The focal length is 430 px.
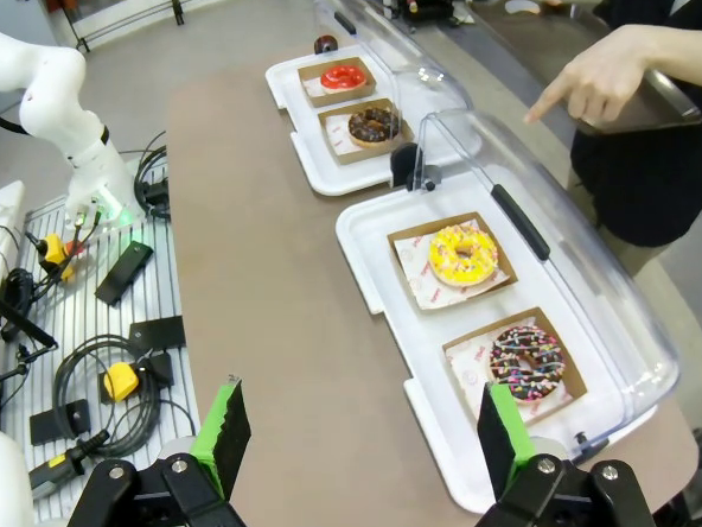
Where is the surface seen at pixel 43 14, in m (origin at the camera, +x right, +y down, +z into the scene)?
(-2.590, -2.135, 2.509)

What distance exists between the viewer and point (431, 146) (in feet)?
2.00

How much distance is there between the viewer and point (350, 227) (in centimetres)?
62.3

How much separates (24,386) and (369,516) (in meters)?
0.74

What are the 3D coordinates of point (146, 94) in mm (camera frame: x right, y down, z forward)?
(-1374, -1151, 2523)

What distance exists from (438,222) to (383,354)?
20.5 cm

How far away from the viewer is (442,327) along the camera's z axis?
53.8 cm

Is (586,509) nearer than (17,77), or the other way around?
(586,509)

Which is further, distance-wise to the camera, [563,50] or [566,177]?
[566,177]

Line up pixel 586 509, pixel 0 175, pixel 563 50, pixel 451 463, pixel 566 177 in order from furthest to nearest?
1. pixel 0 175
2. pixel 566 177
3. pixel 563 50
4. pixel 451 463
5. pixel 586 509

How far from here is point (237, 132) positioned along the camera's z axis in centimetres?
81.6

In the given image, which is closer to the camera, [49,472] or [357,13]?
[49,472]

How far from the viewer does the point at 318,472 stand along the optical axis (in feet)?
1.48

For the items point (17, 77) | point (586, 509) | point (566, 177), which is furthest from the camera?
point (566, 177)

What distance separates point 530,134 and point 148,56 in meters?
2.87

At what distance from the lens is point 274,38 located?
9.098 ft

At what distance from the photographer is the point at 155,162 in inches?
38.30

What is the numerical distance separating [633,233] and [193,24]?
369.4 cm

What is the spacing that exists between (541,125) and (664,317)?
47.51 inches

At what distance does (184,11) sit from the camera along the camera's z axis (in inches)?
132.58

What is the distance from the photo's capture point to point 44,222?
92.7 cm

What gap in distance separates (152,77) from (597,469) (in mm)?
3280

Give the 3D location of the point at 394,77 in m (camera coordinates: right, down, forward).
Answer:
(0.062, -0.264, 0.571)
